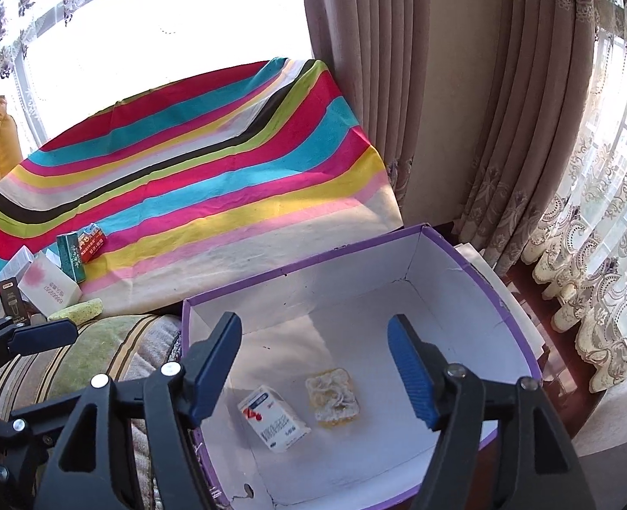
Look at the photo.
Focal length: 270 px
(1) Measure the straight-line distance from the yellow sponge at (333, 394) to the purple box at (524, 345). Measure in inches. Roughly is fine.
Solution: 8
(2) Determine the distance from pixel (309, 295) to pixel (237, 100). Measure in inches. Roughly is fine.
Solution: 22
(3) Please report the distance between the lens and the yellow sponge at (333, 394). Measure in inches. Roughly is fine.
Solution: 10
